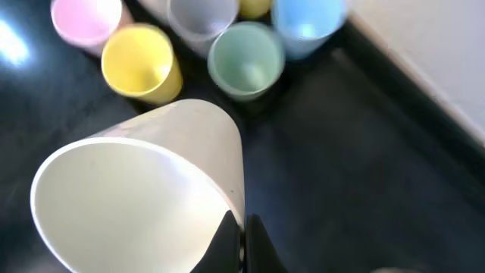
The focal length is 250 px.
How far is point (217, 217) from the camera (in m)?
0.133
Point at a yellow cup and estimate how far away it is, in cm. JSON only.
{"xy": [140, 68], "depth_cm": 31.6}
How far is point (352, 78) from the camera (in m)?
0.359
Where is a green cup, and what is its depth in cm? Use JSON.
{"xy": [246, 55], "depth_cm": 31.5}
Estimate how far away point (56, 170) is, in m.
0.090
